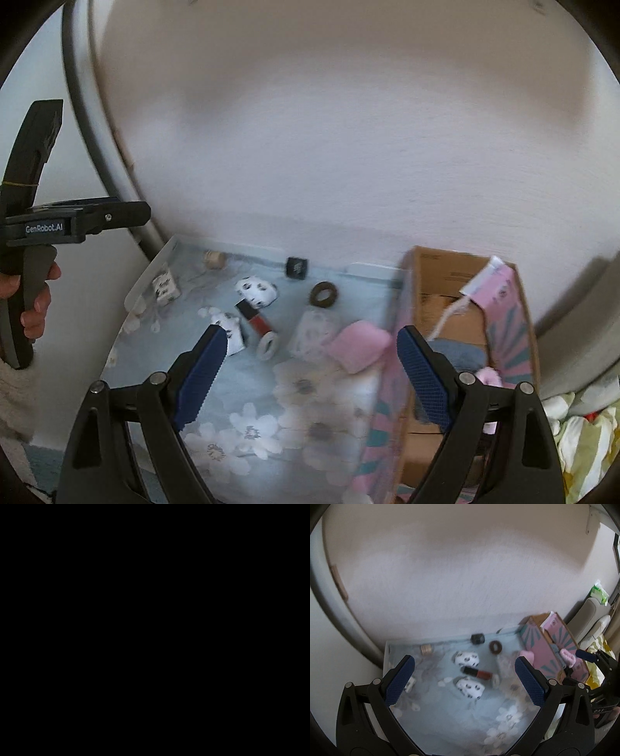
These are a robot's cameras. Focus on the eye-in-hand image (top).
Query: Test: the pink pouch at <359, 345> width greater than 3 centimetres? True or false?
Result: true
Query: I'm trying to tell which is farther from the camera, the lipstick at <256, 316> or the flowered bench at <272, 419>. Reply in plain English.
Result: Comparing the lipstick at <256, 316> with the flowered bench at <272, 419>, the object at greater depth is the lipstick.
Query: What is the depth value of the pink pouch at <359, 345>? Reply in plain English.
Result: The pink pouch at <359, 345> appears at a camera distance of 26.7 centimetres.
